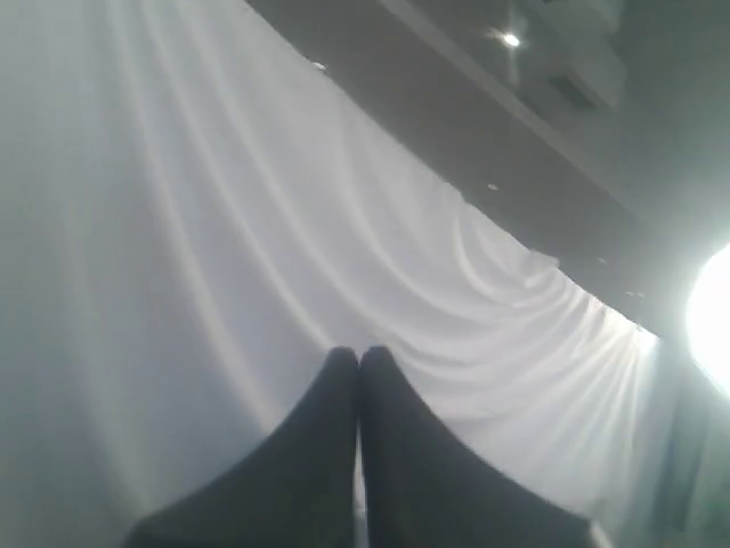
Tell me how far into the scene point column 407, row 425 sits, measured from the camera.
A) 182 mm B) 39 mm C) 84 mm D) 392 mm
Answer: C
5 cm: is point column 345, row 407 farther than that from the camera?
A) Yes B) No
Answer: A
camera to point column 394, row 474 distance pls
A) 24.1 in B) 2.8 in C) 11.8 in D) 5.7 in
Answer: B
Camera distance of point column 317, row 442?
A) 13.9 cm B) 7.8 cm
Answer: B
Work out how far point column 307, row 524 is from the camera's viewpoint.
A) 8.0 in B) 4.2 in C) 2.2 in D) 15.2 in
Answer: C
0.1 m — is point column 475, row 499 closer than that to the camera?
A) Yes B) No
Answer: A
